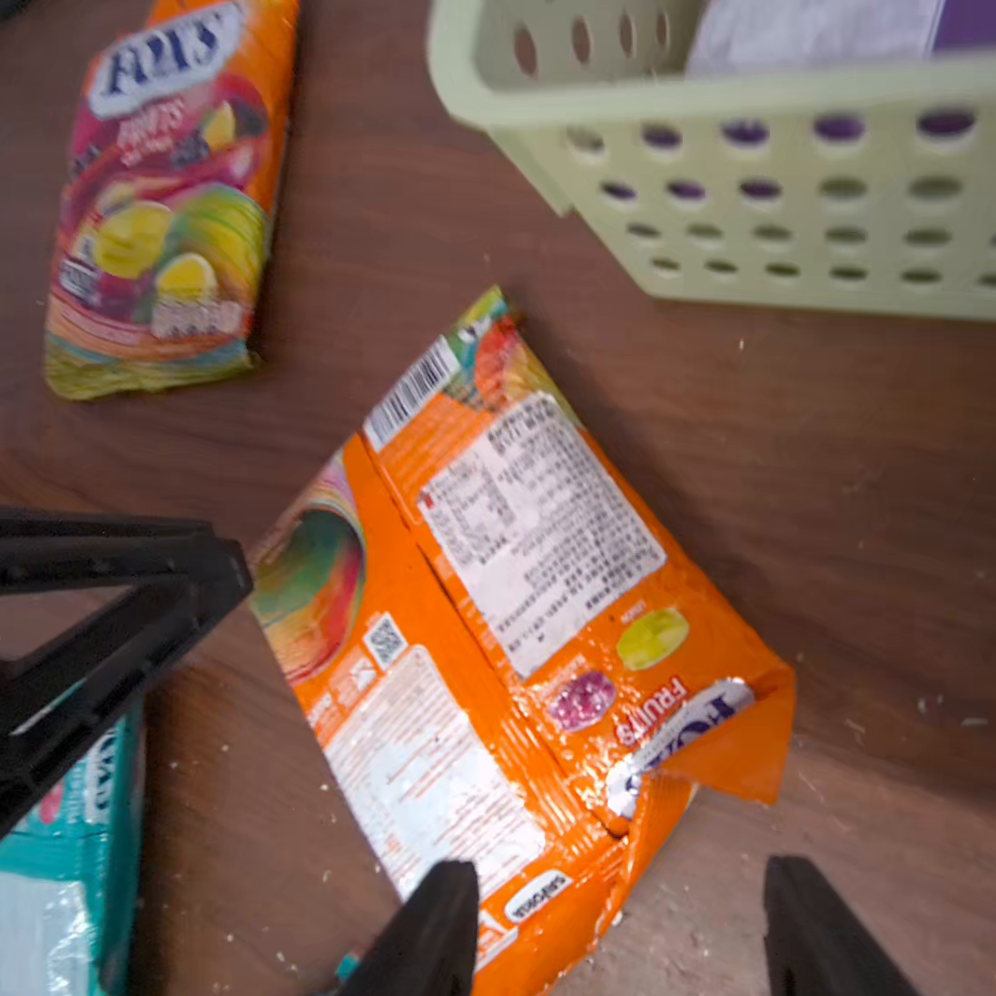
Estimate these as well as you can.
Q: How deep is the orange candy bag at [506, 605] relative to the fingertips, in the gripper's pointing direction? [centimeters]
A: 8.9cm
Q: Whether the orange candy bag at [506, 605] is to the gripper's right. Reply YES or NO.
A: NO
